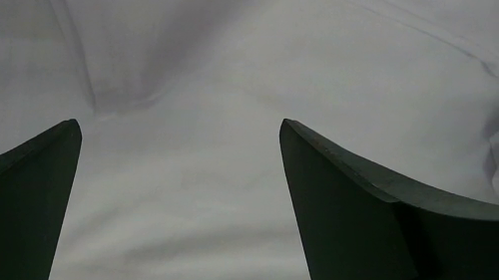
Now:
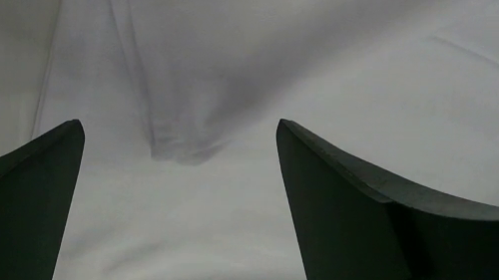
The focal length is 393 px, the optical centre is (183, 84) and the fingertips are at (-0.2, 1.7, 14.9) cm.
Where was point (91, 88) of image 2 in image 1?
[26, 53]
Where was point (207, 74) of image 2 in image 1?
[138, 27]
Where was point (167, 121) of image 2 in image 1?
[105, 77]
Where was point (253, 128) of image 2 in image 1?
[188, 76]
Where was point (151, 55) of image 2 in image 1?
[82, 15]
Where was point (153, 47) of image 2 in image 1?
[84, 7]
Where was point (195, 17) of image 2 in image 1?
out of view
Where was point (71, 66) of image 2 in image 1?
[4, 33]
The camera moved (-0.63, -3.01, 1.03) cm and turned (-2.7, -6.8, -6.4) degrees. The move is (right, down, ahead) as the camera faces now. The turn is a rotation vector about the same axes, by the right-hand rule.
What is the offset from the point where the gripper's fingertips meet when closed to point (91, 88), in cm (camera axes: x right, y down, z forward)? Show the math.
Match in image 1: (26, 53)
Lens distortion: small
Without the rotation = (26, 53) rotated by (2.7, 6.8, 6.4) degrees = (82, 22)
Shift in y = 22 - 88 = -66 px
Pixels from centre = 22 - 84 = -62 px
Depth = (focal length * move down - pixels from centre * move ahead) / shift = (393 * (-3.01) - (-62) * 1.03) / (-66) = (-1182.93 - (-63.86)) / (-66) = -1119.07 / (-66) = 17.0 cm
Right of the camera = (x - centre x) * depth / focal length = (91 - 183) * 17.0 / 393 = -4.0 cm
Down from the camera = (y - centre y) * depth / focal length = (88 - 84) * 17.0 / 393 = 0.2 cm
Offset = (right, down, depth) - fingertips = (-4.0, 0.2, 17.0) - (-0.2, 1.7, 14.9) = (-3.8, -1.5, 2.1) cm
Between the fingers? no
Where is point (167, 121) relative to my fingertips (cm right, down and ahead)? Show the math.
Match in image 1: (105, 77)
Lens distortion: small
Without the rotation = (105, 77) rotated by (2.7, 6.8, 6.4) degrees = (155, 53)
Shift in y = 53 - 121 = -68 px
Pixels from centre = 53 - 84 = -31 px
Depth = (focal length * move down - pixels from centre * move ahead) / shift = (393 * (-3.01) - (-31) * 1.03) / (-68) = (-1182.93 - (-31.93)) / (-68) = -1151 / (-68) = 16.9 cm
Right of the camera = (x - centre x) * depth / focal length = (167 - 183) * 16.9 / 393 = -0.7 cm
Down from the camera = (y - centre y) * depth / focal length = (121 - 84) * 16.9 / 393 = 1.6 cm
Offset = (right, down, depth) - fingertips = (-0.7, 1.6, 16.9) - (-0.2, 1.7, 14.9) = (-0.5, -0.1, 2.0) cm
Between the fingers? maybe
